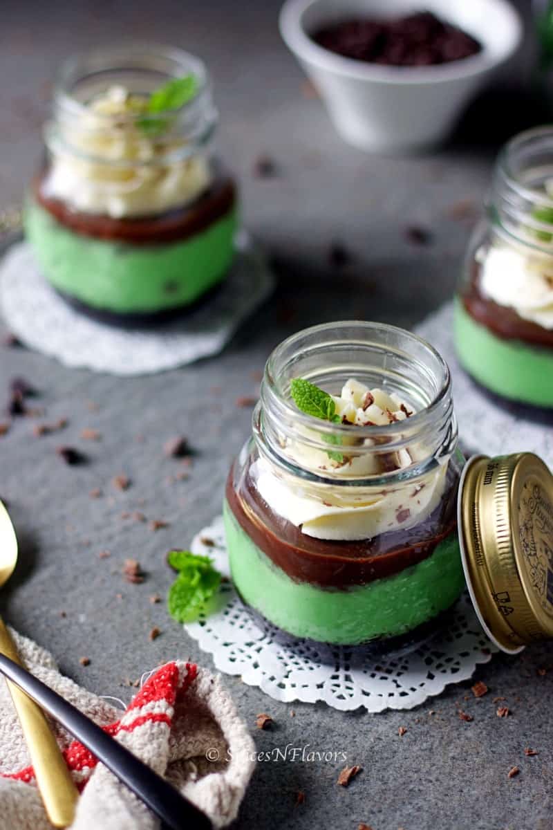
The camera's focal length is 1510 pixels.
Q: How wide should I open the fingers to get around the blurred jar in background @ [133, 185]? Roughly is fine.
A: About 8 centimeters across.
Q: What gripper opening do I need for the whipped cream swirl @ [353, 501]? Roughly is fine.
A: I'd estimate 5 centimeters.
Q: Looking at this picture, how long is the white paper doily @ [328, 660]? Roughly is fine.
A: Roughly 9 centimeters at its longest.
